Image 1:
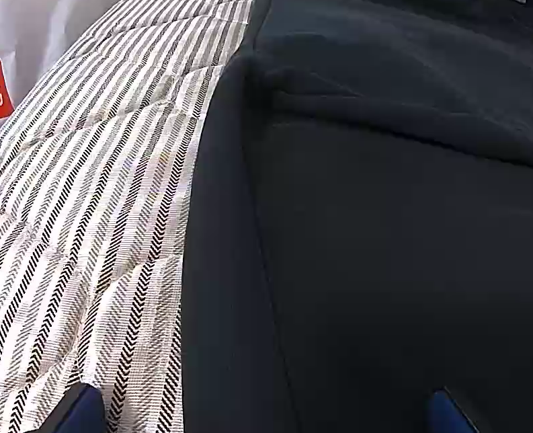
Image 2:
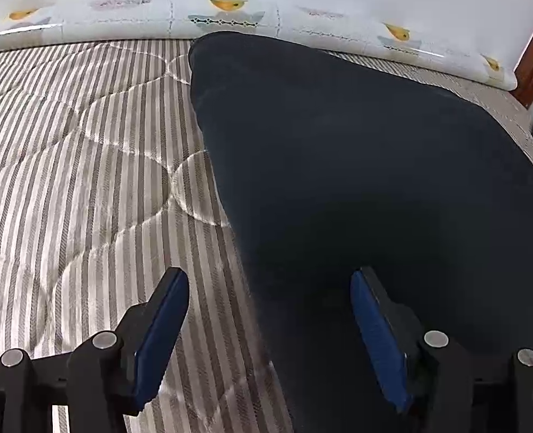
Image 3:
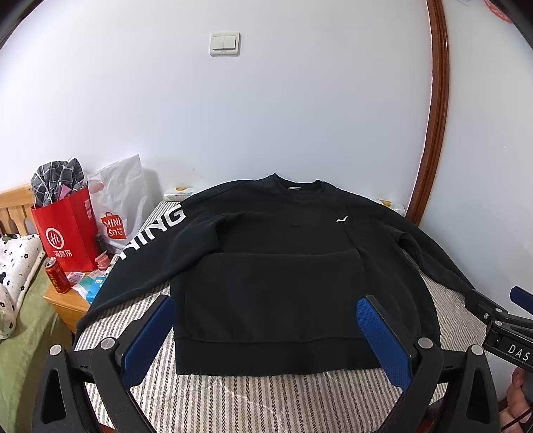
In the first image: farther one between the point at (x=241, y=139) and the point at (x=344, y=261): The point at (x=241, y=139)
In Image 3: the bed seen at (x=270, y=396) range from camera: 0.20 meters
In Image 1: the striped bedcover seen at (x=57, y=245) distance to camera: 0.14 meters
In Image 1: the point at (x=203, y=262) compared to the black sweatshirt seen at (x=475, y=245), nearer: The point at (x=203, y=262)
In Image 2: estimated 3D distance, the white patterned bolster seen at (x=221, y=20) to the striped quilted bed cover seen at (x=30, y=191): 0.26 meters
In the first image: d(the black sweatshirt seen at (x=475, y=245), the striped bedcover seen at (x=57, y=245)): 0.16 meters
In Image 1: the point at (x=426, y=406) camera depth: 0.10 meters
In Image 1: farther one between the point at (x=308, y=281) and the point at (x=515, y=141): The point at (x=515, y=141)
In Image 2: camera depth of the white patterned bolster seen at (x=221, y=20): 0.31 meters
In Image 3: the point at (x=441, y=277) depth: 0.39 meters
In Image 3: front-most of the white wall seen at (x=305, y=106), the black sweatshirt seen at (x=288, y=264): The black sweatshirt
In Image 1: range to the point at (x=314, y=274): 0.13 meters
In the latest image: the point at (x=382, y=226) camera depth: 0.55 meters
